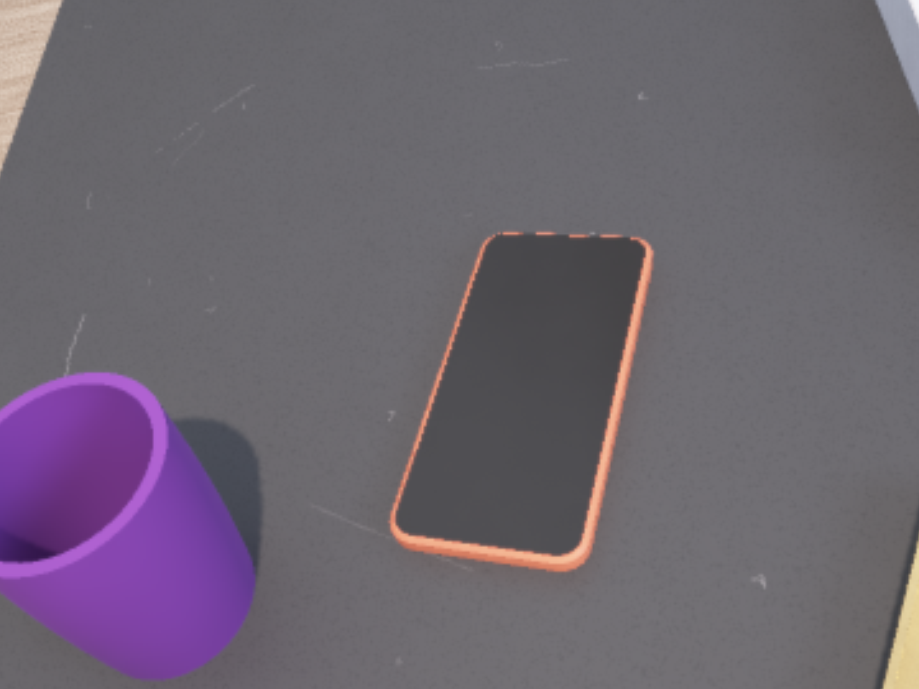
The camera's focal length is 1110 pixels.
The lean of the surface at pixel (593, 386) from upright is 90 degrees.
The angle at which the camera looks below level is 49 degrees.
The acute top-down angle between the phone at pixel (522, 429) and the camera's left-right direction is 75 degrees.
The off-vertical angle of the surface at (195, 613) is 5 degrees.
